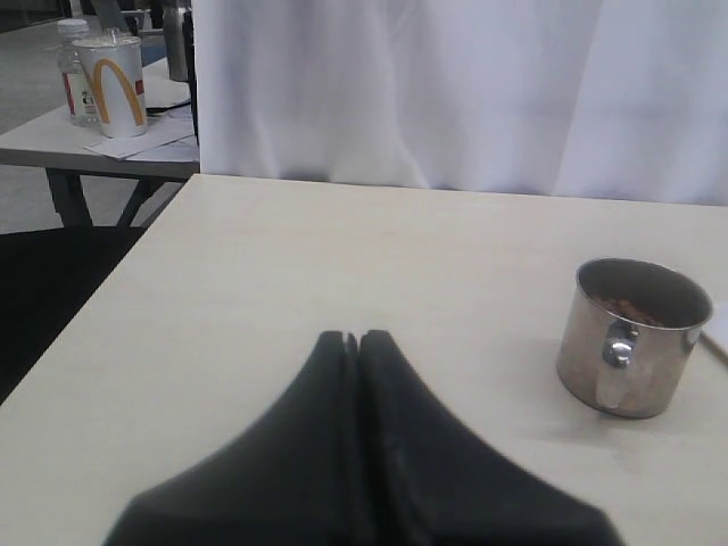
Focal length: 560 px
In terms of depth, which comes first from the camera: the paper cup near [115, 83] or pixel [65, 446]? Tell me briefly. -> Looks like pixel [65, 446].
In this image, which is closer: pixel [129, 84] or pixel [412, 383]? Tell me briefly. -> Pixel [412, 383] is closer to the camera.
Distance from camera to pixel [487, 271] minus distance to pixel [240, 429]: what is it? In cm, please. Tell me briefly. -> About 17.4 cm further away.
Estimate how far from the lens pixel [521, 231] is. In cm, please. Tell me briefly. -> I'd estimate 60.3 cm.
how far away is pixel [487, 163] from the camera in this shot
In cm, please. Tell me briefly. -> Around 67.5 cm.
